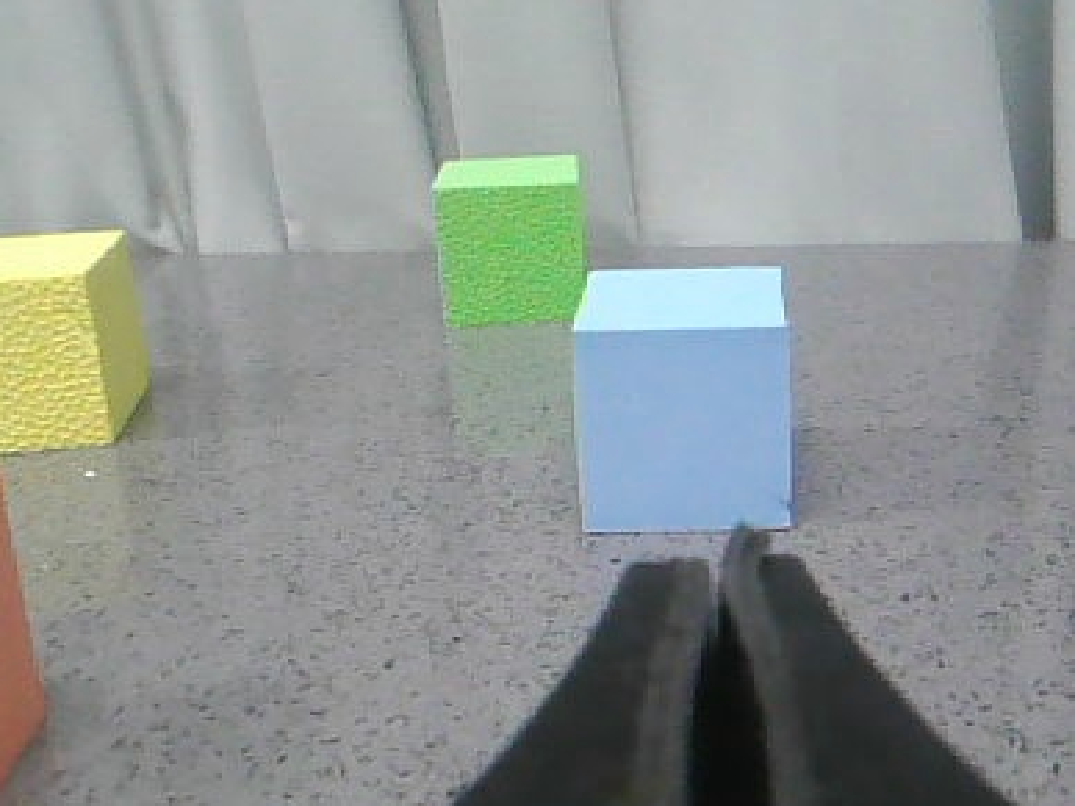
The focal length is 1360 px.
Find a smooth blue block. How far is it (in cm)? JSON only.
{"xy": [685, 397], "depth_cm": 37.3}
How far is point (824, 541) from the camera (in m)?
0.378
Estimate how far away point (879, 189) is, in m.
0.694
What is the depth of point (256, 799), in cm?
27.8
